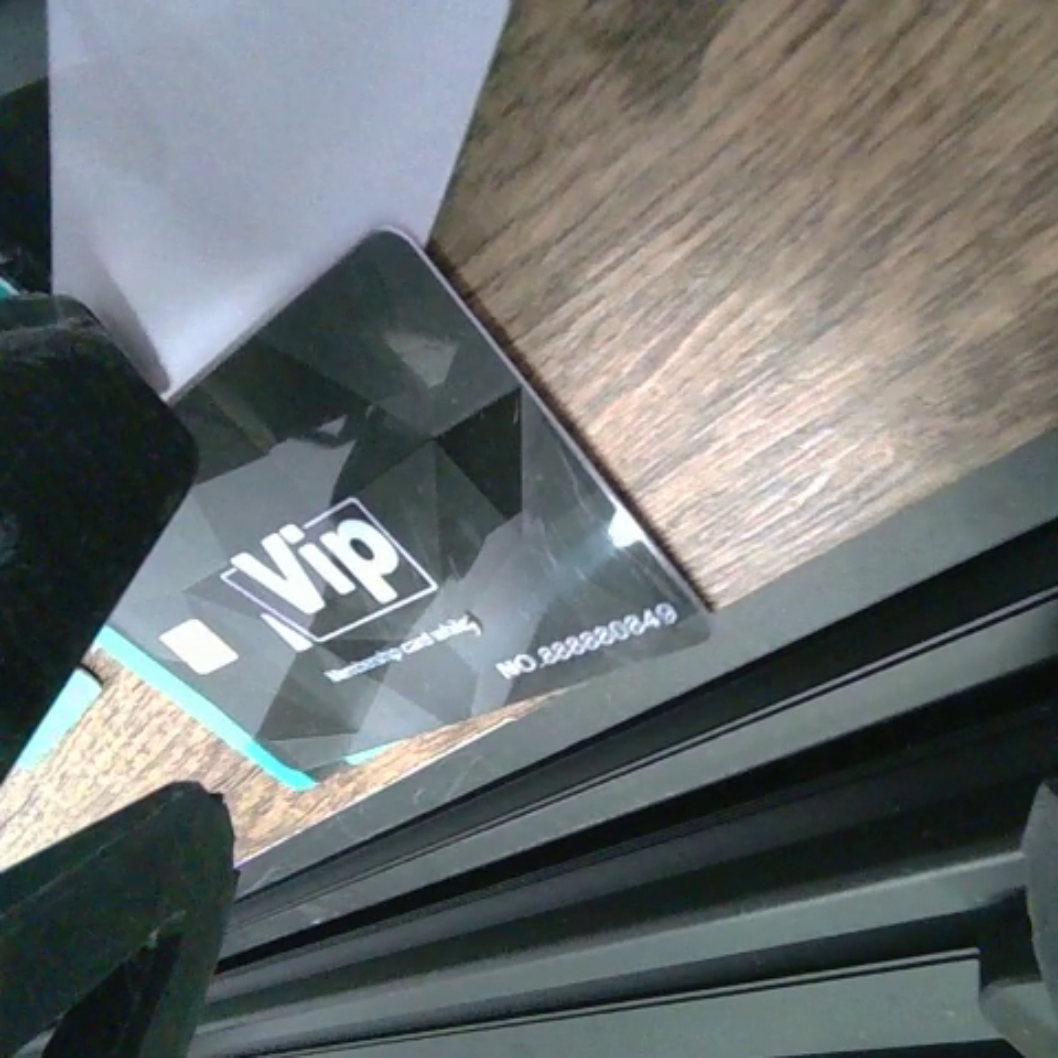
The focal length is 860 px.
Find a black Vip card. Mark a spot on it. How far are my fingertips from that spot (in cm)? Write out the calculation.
Where the fingertips would meet: at (631, 839), depth: about 9.5 cm
Black Vip card: at (393, 560), depth: about 10.3 cm
Ahead = object depth - fingertip depth = 10.3 - 9.5 = 0.8 cm
Right of the fingertips: about -2.8 cm
Down from the fingertips: about -3.1 cm
Total distance = sqrt(ahead^2 + right^2 + down^2) = sqrt(0.8^2 + (-2.8)^2 + (-3.1)^2) = 4.3 cm
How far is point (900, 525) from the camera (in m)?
0.100
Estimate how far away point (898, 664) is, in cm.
11.4
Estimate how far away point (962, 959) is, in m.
0.115
